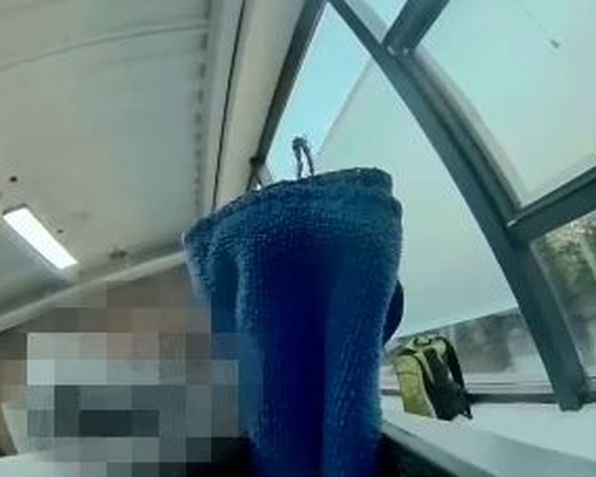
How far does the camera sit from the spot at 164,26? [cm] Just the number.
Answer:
160.7
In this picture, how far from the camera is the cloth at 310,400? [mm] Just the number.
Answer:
80
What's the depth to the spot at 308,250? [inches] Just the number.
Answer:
3.5
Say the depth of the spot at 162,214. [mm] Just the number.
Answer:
3448
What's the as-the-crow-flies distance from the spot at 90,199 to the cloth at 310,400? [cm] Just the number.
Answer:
323.2
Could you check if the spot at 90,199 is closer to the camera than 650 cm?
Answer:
Yes.
